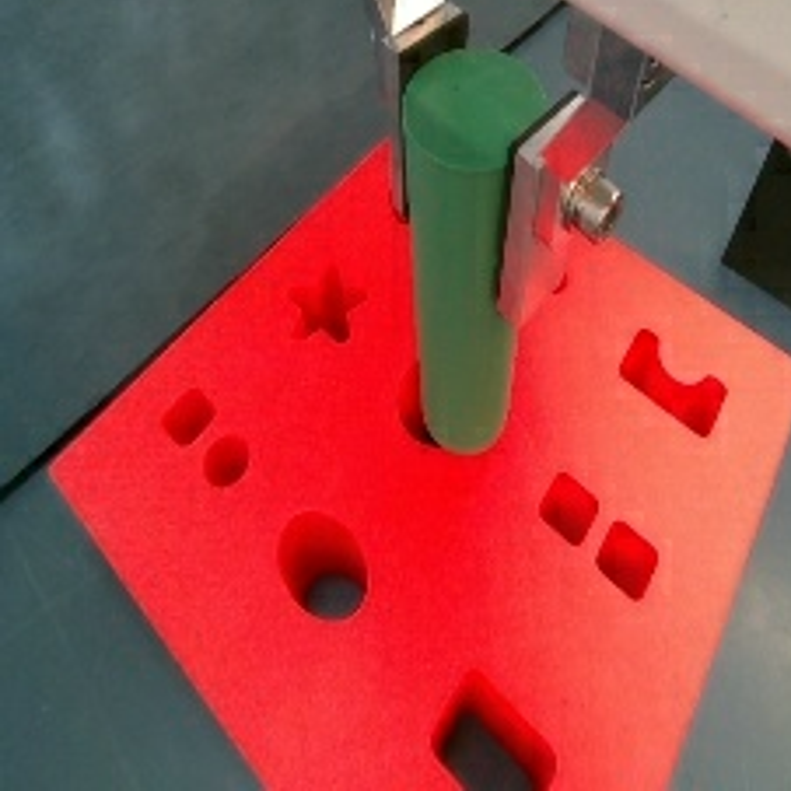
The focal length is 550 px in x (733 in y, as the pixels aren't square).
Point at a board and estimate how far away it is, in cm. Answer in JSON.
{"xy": [421, 614], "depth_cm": 19.1}
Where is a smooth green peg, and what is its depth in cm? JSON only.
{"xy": [467, 246], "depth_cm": 12.9}
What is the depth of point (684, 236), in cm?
35.0
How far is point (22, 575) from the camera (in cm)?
24.6
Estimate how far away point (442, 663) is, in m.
0.18
